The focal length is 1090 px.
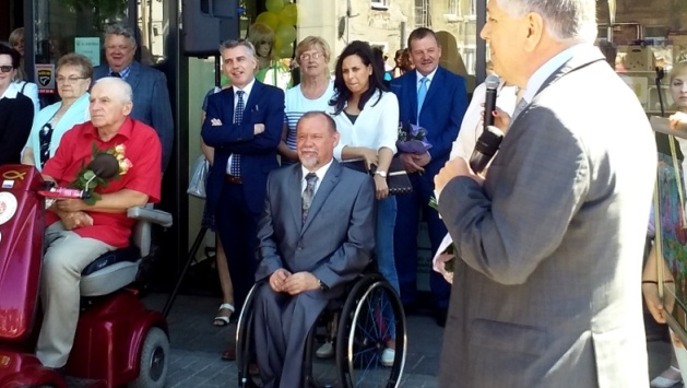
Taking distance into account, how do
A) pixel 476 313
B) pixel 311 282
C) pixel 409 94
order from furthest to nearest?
pixel 409 94 > pixel 311 282 > pixel 476 313

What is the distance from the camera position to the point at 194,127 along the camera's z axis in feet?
26.9

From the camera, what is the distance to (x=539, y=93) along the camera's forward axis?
236 cm

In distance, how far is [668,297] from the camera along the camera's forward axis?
10.6 feet

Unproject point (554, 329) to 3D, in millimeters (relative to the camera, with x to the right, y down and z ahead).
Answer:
(455, 293, 2365)

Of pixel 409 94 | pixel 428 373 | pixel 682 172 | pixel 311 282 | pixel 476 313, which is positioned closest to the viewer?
pixel 476 313

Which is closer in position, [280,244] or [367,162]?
[280,244]

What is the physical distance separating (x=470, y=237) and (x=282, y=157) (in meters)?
4.66

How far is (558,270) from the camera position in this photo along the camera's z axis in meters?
2.37

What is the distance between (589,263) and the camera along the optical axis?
7.76 ft

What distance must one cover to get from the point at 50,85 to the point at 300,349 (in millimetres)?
4258

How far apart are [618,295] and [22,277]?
2.98 meters

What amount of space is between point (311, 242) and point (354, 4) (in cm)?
333

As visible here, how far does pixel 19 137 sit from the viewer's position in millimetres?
7016

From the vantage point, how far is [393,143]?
6595mm

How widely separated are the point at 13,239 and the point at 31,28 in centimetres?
400

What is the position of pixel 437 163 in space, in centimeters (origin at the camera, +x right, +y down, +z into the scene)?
(61, -20, 715)

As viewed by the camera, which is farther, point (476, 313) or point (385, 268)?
point (385, 268)

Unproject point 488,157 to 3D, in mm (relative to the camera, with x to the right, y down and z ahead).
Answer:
(323, -80, 2437)

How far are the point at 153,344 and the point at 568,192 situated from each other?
11.9ft

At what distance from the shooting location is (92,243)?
5.09 meters

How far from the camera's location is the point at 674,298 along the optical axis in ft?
10.4

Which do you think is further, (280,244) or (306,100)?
(306,100)
